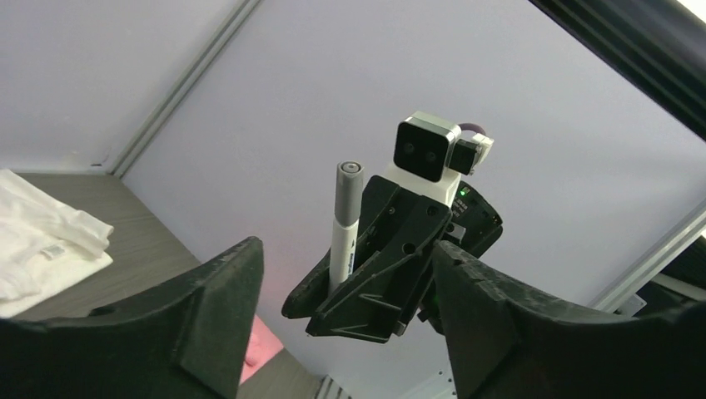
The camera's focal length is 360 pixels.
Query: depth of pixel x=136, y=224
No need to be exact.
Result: around 79 cm
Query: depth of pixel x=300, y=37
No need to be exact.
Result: around 82 cm
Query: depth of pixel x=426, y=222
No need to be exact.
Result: around 24 cm
